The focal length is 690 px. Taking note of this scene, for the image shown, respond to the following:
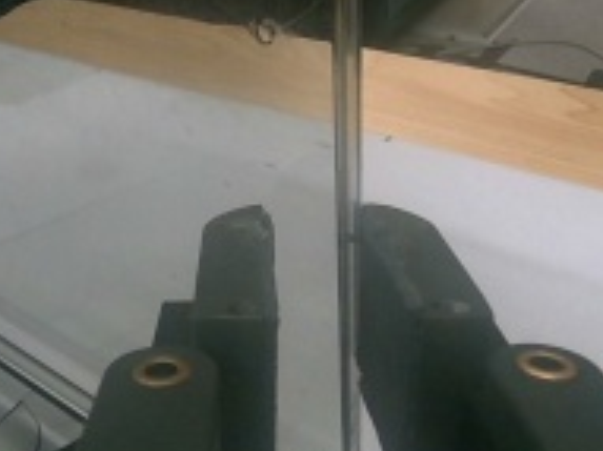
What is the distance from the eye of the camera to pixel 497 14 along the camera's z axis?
176.3 cm

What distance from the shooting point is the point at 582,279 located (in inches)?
9.67

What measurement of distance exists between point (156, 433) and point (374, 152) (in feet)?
0.87

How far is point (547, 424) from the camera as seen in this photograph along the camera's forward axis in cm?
6.3

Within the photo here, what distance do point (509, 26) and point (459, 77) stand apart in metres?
1.43

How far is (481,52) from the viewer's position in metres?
1.64

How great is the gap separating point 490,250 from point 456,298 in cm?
18.8

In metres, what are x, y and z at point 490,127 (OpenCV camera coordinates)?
(0.094, -0.048, 0.354)

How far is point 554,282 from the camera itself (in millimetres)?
247

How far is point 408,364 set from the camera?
3.13 inches

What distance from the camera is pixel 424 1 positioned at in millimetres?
1860

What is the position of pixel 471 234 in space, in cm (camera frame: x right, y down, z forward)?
(6.5, 0.4, 26.9)

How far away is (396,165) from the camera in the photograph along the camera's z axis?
0.31 meters

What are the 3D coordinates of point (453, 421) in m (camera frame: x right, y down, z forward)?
(0.017, 0.022, 0.078)

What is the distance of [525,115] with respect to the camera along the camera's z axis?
356 mm

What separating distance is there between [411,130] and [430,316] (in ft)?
0.96
